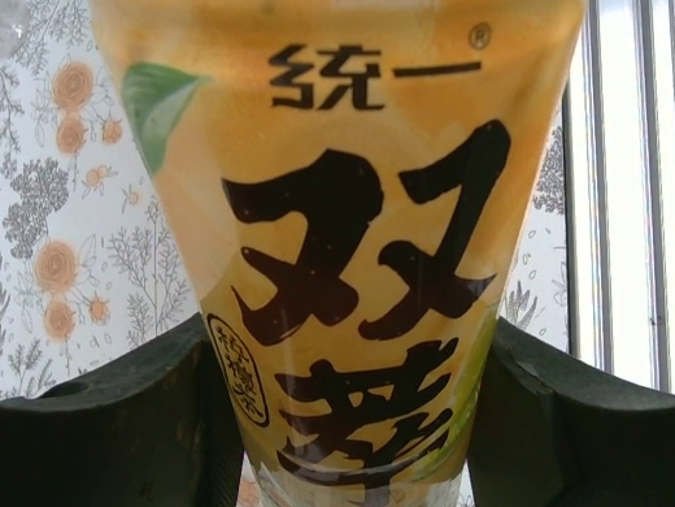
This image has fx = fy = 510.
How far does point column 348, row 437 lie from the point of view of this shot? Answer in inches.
3.3 inches
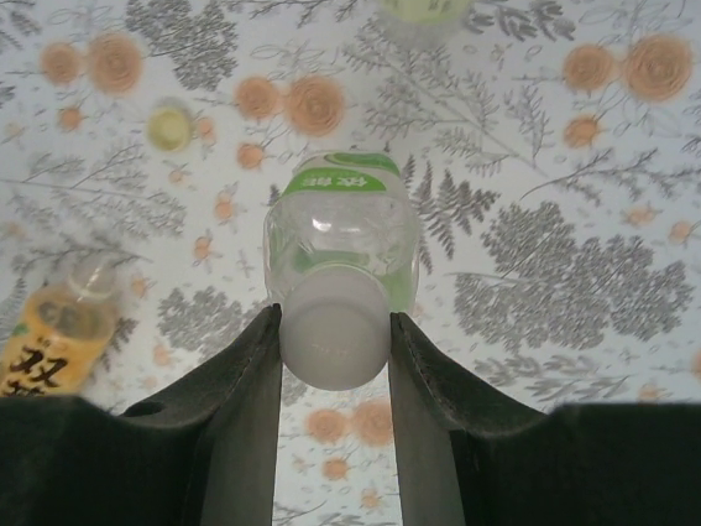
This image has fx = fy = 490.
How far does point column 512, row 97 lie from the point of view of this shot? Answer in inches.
12.3 inches
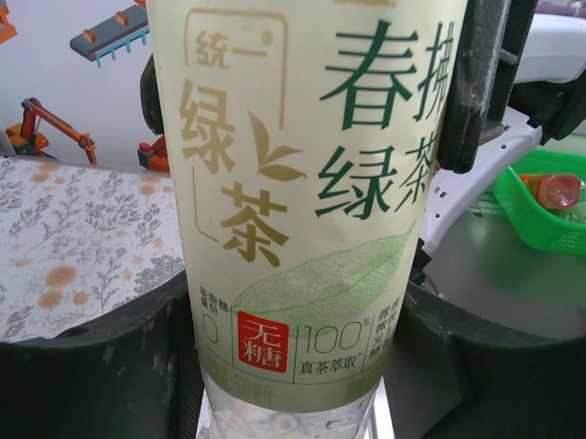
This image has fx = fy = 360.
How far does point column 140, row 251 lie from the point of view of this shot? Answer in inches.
22.5 inches
